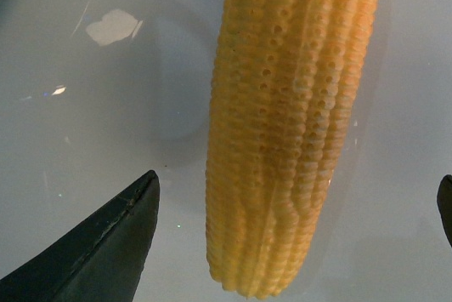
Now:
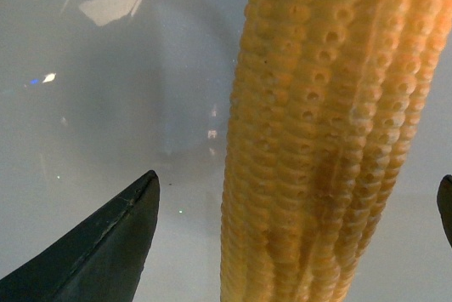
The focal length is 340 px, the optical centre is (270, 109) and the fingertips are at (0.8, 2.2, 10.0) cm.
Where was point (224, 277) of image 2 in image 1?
[209, 232]
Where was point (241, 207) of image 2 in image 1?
[219, 165]
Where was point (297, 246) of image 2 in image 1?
[261, 192]
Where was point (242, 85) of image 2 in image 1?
[219, 71]
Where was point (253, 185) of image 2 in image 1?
[228, 145]
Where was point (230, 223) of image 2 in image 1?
[212, 182]
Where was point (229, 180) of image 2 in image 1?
[212, 148]
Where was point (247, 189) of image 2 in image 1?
[223, 150]
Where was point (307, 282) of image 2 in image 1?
[272, 225]
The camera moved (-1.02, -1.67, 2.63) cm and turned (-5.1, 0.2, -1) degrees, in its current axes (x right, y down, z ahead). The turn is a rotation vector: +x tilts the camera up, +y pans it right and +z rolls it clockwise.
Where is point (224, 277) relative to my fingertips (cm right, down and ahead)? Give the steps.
Match in image 1: (209, 232)
Lens distortion: small
Without the rotation = (209, 232) rotated by (5.1, -0.2, 1) degrees = (208, 198)
Disparity in y = 198 - 277 = -79 px
Pixels from centre = 198 - 109 = 89 px
Depth = (focal length * move down - pixels from centre * move ahead) / disparity = (340 * (-1.67) - 89 * 2.63) / (-79) = (-567.8 - 234.07) / (-79) = -801.87 / (-79) = 10.2 cm
Right of the camera = (x - centre x) * depth / focal length = (224 - 270) * 10.2 / 340 = -1.4 cm
Down from the camera = (y - centre y) * depth / focal length = (277 - 109) * 10.2 / 340 = 5.0 cm
Offset = (right, down, depth) - fingertips = (-1.4, 5.0, 10.2) - (0.8, 2.2, 10.0) = (-2.2, 2.8, 0.2) cm
Between the fingers? no
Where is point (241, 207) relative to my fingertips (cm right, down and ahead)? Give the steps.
Match in image 1: (219, 165)
Lens distortion: small
Without the rotation = (219, 165) rotated by (5.1, -0.2, 1) degrees = (218, 133)
Disparity in y = 133 - 207 = -74 px
Pixels from centre = 133 - 109 = 24 px
Depth = (focal length * move down - pixels from centre * move ahead) / disparity = (340 * (-1.67) - 24 * 2.63) / (-74) = (-567.8 - 63.12) / (-74) = -630.92 / (-74) = 8.5 cm
Right of the camera = (x - centre x) * depth / focal length = (241 - 270) * 8.5 / 340 = -0.7 cm
Down from the camera = (y - centre y) * depth / focal length = (207 - 109) * 8.5 / 340 = 2.5 cm
Offset = (right, down, depth) - fingertips = (-0.7, 2.5, 8.5) - (0.8, 2.2, 10.0) = (-1.5, 0.3, -1.5) cm
Between the fingers? yes
